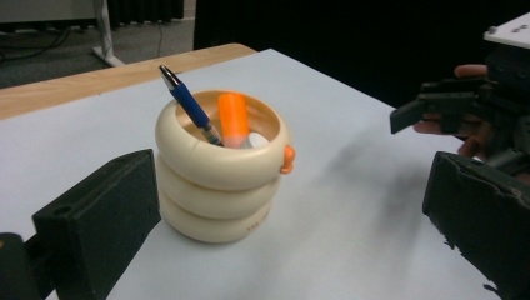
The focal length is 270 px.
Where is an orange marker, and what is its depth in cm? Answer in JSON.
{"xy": [231, 115], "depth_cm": 20.6}
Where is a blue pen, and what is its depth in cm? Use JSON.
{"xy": [188, 104], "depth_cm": 19.6}
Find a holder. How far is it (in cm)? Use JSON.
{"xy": [219, 181], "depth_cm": 17.4}
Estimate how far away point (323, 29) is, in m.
0.930
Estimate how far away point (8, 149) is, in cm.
25.4
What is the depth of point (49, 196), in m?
0.227
